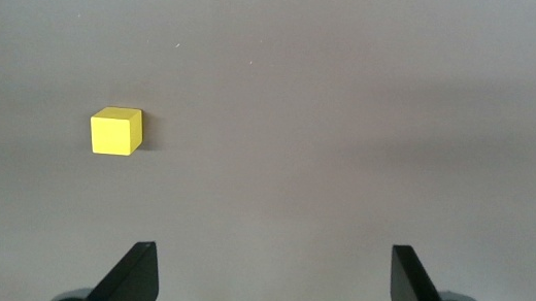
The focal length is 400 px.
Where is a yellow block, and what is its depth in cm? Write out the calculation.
Pixel: (114, 126)
Endpoints: (91, 131), (141, 131)
Apparent span = 141 - 91 = 50 px
True span ≈ 6.2 cm
Depth = focal length · true span / apparent span = 400 · 6.2 / 50 = 49.6 cm
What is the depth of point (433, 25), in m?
0.532
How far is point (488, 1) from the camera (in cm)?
52.5
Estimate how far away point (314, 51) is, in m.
0.536
